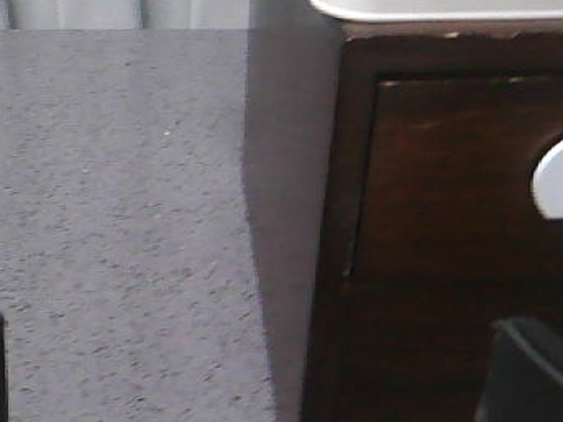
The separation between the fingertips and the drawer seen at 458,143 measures 160 mm.
